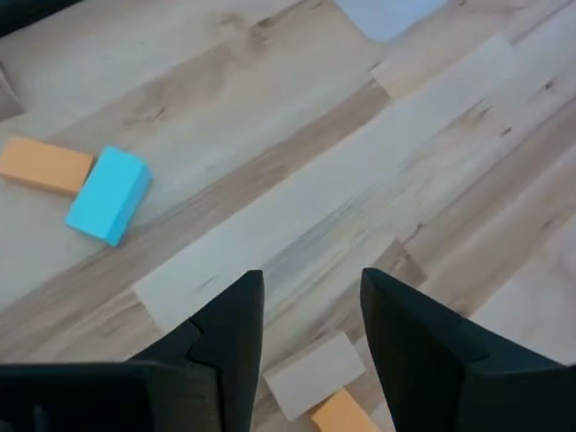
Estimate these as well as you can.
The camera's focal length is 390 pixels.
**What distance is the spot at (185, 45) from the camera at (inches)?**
13.0

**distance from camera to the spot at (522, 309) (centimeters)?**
32.1

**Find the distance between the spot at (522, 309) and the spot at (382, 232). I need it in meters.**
0.132

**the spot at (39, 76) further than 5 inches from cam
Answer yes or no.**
yes

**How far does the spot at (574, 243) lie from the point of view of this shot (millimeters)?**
346

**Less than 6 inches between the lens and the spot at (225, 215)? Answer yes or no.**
no

